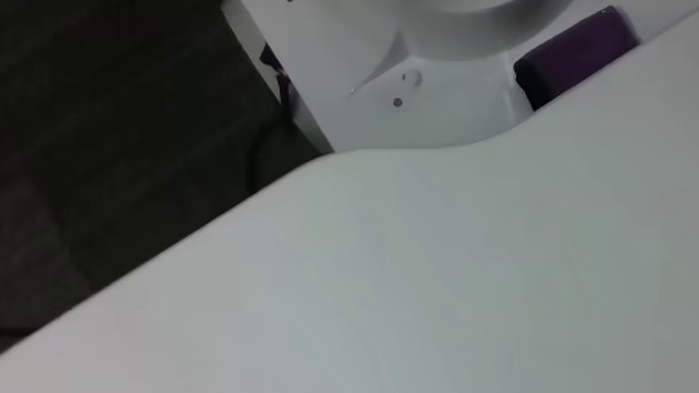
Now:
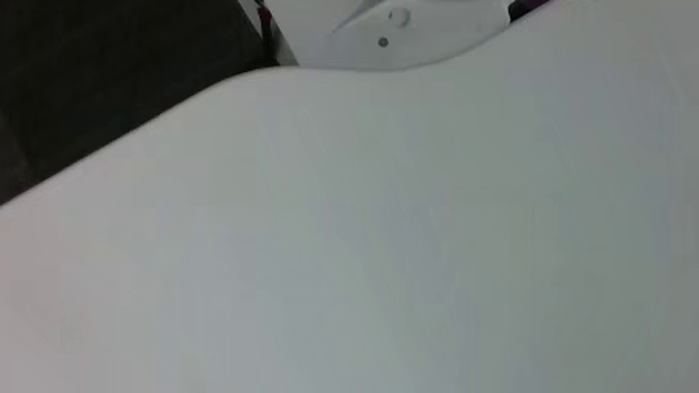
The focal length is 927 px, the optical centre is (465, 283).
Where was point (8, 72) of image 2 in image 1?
[35, 145]
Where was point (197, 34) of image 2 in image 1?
[215, 100]
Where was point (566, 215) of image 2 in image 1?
[603, 266]
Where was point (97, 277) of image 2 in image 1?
[206, 337]
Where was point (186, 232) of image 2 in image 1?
[280, 296]
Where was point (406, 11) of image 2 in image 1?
[418, 73]
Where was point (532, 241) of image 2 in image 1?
[575, 289]
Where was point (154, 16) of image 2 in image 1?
[173, 85]
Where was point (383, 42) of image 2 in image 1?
[397, 102]
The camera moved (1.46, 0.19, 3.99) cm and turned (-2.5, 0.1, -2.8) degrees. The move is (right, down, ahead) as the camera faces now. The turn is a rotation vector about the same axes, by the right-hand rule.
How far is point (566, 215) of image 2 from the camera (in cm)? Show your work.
Match in image 1: (603, 266)
Lens distortion: small
Without the rotation = (603, 266) rotated by (2.5, -0.1, 2.8) degrees = (603, 232)
Parallax in x = 603 - 566 = 37 px
Pixels from centre = 603 - 465 = 138 px
Depth = (focal length · move right - pixels from centre · move ahead) / parallax = (927 · 1.46 - 138 · 3.99) / 37 = (1353.42 - 550.62) / 37 = 802.8 / 37 = 21.7 cm
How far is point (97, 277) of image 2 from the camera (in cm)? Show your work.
Match in image 1: (206, 337)
Lens distortion: small
Without the rotation = (206, 337) rotated by (2.5, -0.1, 2.8) degrees = (203, 284)
Parallax in x = 203 - 97 = 106 px
Pixels from centre = 203 - 465 = -262 px
Depth = (focal length · move right - pixels from centre · move ahead) / parallax = (927 · 1.46 - (-262) · 3.99) / 106 = (1353.42 - (-1045.38)) / 106 = 2398.8 / 106 = 22.6 cm
